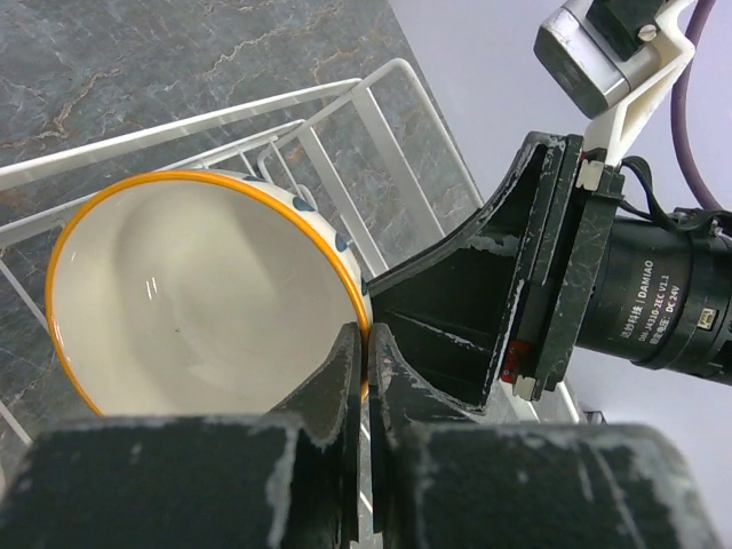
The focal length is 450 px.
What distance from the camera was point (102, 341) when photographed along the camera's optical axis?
0.532 ft

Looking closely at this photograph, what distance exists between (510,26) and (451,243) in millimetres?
481

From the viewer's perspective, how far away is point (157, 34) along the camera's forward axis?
29.3cm

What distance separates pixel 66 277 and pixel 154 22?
22.7 centimetres

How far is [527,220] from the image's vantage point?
0.15 m

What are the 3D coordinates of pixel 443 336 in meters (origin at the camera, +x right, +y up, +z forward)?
(0.027, -0.024, 0.171)

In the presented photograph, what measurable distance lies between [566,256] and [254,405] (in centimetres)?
12.7

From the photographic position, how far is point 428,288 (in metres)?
0.17

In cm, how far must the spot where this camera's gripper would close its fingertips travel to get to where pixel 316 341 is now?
2.5

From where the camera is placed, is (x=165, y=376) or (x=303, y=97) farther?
(x=303, y=97)

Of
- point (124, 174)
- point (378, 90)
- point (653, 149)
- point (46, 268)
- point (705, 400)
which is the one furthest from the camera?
point (705, 400)

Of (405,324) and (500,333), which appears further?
(405,324)

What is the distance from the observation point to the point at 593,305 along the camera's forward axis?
6.38 inches

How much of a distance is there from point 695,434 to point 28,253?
802 mm

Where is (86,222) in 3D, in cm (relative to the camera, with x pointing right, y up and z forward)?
(-9.1, 1.6, 14.0)

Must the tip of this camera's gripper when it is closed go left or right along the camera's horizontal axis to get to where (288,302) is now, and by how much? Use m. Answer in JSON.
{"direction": "left", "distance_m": 0.028}

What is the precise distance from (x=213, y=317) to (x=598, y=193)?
0.470 feet

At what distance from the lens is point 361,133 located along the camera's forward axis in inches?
17.05

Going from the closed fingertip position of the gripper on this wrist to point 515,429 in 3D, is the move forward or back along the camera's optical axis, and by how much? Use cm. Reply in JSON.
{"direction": "back", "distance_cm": 11.6}

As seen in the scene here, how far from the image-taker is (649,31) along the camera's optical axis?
0.15m

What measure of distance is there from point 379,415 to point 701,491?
0.83m

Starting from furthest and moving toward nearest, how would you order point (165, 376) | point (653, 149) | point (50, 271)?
point (653, 149), point (165, 376), point (50, 271)

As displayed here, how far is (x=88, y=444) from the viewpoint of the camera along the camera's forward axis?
33 mm

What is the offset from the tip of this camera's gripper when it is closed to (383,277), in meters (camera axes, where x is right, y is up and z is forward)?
(0.007, 0.018, 0.028)

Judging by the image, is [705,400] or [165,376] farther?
[705,400]

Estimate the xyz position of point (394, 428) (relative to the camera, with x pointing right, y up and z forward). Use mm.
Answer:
(3, -23, 67)

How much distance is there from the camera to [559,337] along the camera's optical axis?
0.16 meters
